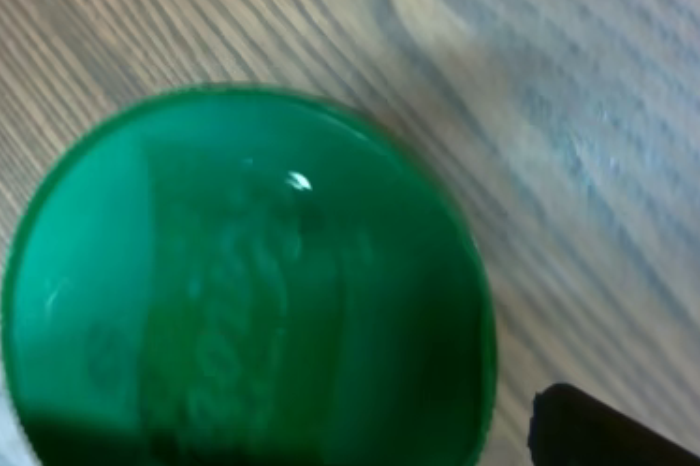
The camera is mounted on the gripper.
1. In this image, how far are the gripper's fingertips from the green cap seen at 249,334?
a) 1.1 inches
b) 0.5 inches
a
